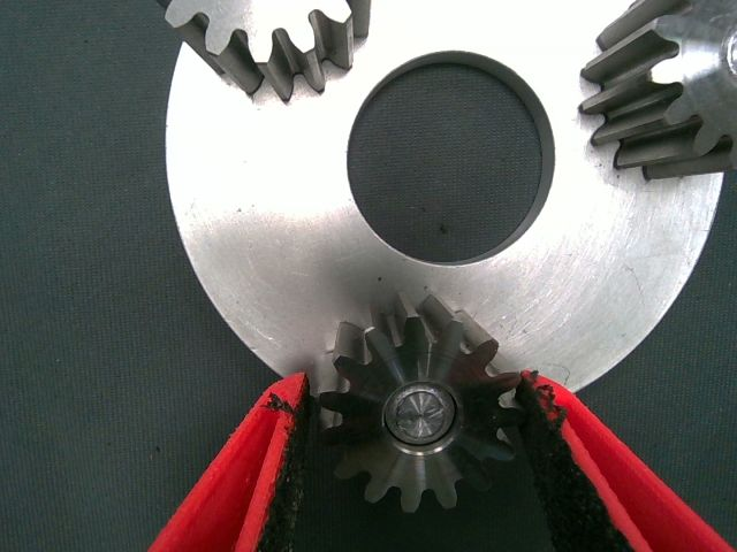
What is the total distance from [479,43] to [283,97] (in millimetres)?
47

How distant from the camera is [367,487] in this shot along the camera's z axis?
89 mm

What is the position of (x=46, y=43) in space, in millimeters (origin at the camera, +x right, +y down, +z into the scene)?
(-79, -54, 105)

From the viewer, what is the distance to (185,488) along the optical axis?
0.120 m

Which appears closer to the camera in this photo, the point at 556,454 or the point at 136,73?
the point at 556,454

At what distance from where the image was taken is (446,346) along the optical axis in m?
0.087

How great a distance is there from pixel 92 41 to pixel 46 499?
0.394ft

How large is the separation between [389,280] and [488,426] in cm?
4.0

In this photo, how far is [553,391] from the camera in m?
0.086

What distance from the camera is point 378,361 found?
3.40 inches

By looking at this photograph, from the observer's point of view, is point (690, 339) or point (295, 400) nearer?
point (295, 400)

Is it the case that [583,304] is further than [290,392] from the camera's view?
Yes

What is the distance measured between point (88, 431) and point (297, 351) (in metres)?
0.063

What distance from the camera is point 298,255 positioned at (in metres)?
0.107

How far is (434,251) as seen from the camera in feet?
0.374

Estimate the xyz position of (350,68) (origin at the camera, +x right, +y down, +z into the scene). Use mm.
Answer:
(-6, -46, 101)

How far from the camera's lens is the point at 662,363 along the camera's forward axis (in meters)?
0.121
